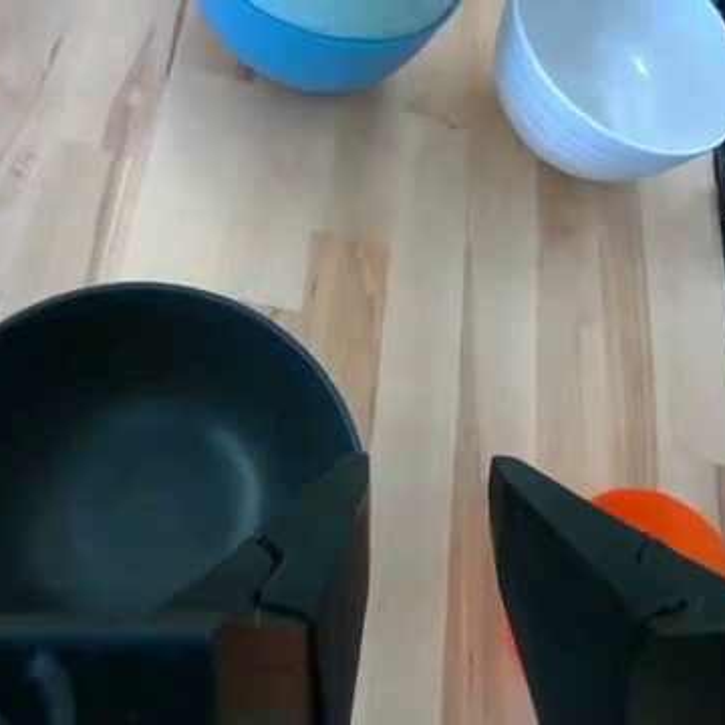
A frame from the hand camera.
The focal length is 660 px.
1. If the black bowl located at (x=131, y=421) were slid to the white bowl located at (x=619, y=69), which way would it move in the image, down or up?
up
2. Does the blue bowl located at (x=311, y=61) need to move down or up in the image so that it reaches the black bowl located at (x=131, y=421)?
down
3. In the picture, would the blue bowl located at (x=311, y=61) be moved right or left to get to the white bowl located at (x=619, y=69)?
right
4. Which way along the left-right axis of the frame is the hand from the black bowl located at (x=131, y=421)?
right
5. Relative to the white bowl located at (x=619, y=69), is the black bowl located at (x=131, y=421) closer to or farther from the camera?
closer
